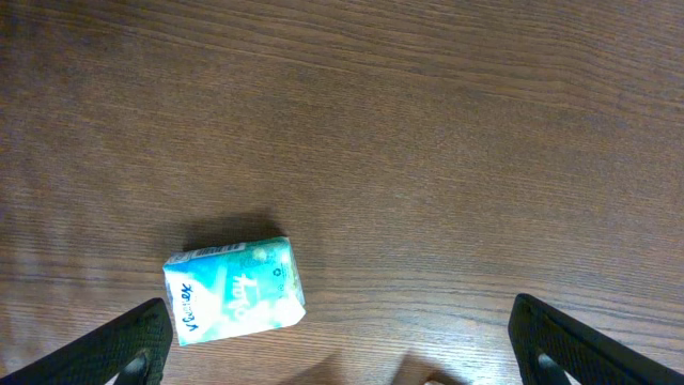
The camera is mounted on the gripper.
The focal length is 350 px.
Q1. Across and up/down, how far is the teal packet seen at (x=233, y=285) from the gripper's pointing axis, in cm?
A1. Move 6.3 cm left and 6.4 cm down.

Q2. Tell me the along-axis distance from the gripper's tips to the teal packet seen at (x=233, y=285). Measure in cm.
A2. 8.6 cm forward.

